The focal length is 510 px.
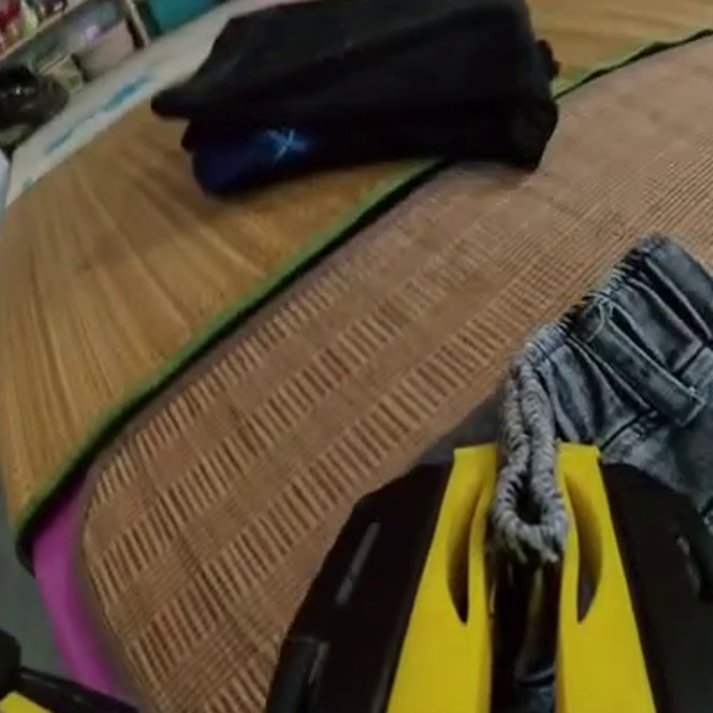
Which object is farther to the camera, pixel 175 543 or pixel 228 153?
pixel 228 153

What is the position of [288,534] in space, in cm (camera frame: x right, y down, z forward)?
(-3.8, 8.8, 25.4)

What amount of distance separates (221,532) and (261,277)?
0.196m

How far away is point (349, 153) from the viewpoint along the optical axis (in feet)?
1.480

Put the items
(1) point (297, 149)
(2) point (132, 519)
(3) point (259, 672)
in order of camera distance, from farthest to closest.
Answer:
1. (1) point (297, 149)
2. (2) point (132, 519)
3. (3) point (259, 672)

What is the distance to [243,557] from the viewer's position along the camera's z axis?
256mm

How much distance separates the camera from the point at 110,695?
245 millimetres

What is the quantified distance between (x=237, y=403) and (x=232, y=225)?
205 millimetres

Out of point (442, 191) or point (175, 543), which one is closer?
point (175, 543)

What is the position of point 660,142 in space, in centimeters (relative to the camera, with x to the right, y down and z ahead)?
(23.9, -19.3, 36.4)

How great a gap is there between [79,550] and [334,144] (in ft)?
1.216

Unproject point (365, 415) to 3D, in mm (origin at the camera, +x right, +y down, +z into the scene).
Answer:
(4, 32, 281)

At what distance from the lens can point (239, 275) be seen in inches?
16.10

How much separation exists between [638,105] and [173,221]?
46.6 centimetres

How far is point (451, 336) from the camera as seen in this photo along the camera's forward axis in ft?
0.966

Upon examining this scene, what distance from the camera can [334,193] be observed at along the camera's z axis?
436 mm

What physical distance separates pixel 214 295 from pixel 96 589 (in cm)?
22.3

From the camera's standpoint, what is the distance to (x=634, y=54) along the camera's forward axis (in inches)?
19.00

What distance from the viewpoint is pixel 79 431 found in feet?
1.216

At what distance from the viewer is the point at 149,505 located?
0.991ft

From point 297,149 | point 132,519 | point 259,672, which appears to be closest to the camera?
point 259,672

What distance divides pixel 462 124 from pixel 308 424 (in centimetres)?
27.9
